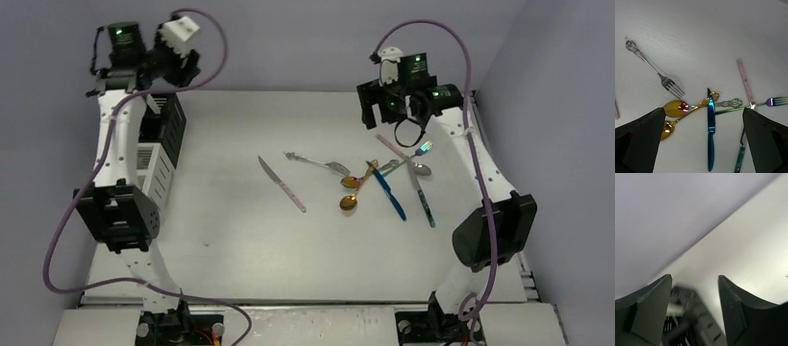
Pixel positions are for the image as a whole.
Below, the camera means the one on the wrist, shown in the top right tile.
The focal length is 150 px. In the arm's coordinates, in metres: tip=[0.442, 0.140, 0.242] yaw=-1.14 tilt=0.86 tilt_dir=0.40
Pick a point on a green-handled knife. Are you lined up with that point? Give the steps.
Green-handled knife: at (739, 168)
Where the gripper would land if it went straight down: (701, 98)
Error right in the picture ~ 0.098 m
Error up in the picture ~ -0.182 m
Picture right, in the arm's axes = (cos(yaw), sin(yaw)) = (cos(-1.14), sin(-1.14)) = (0.418, -0.909)
Picture up, in the arm's axes = (-sin(yaw), cos(yaw)) = (0.909, 0.418)
Move = error right * picture right + error up * picture up = 0.098 * (0.418, -0.909) + (-0.182) * (0.909, 0.418) = (-0.124, -0.165) m
New position = tip + move = (0.442, 0.140) + (-0.124, -0.165) = (0.318, -0.025) m
Distance to move = sqrt((-0.124)**2 + (-0.165)**2) = 0.206 m
Lined up (within 0.02 m)? 0.206 >= 0.02, so no
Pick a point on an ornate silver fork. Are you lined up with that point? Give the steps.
Ornate silver fork: at (666, 81)
Where the gripper would land if it went straight down: (701, 98)
Error right in the picture ~ -0.086 m
Error up in the picture ~ 0.044 m
Picture right, in the arm's axes = (cos(yaw), sin(yaw)) = (cos(-1.14), sin(-1.14)) = (0.418, -0.909)
Picture up, in the arm's axes = (-sin(yaw), cos(yaw)) = (0.909, 0.418)
Move = error right * picture right + error up * picture up = -0.086 * (0.418, -0.909) + 0.044 * (0.909, 0.418) = (0.004, 0.097) m
New position = tip + move = (0.442, 0.140) + (0.004, 0.097) = (0.446, 0.237) m
Distance to move = sqrt(0.004**2 + 0.097**2) = 0.097 m
Lined up (within 0.02 m)? 0.097 >= 0.02, so no
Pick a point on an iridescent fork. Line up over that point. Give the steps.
Iridescent fork: at (778, 101)
Where the gripper would land if it went straight down: (701, 98)
Error right in the picture ~ 0.200 m
Error up in the picture ~ -0.007 m
Picture right, in the arm's axes = (cos(yaw), sin(yaw)) = (cos(-1.14), sin(-1.14)) = (0.418, -0.909)
Picture up, in the arm's axes = (-sin(yaw), cos(yaw)) = (0.909, 0.418)
Move = error right * picture right + error up * picture up = 0.200 * (0.418, -0.909) + (-0.007) * (0.909, 0.418) = (0.077, -0.185) m
New position = tip + move = (0.442, 0.140) + (0.077, -0.185) = (0.519, -0.045) m
Distance to move = sqrt(0.077**2 + (-0.185)**2) = 0.200 m
Lined up to begin with (within 0.02 m)? 0.200 >= 0.02, so no
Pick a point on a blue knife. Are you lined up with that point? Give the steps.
Blue knife: at (711, 132)
Where the gripper would land if it went straight down: (701, 98)
Error right in the picture ~ 0.025 m
Error up in the picture ~ -0.087 m
Picture right, in the arm's axes = (cos(yaw), sin(yaw)) = (cos(-1.14), sin(-1.14)) = (0.418, -0.909)
Picture up, in the arm's axes = (-sin(yaw), cos(yaw)) = (0.909, 0.418)
Move = error right * picture right + error up * picture up = 0.025 * (0.418, -0.909) + (-0.087) * (0.909, 0.418) = (-0.069, -0.059) m
New position = tip + move = (0.442, 0.140) + (-0.069, -0.059) = (0.373, 0.081) m
Distance to move = sqrt((-0.069)**2 + (-0.059)**2) = 0.091 m
Lined up (within 0.02 m)? 0.091 >= 0.02, so no
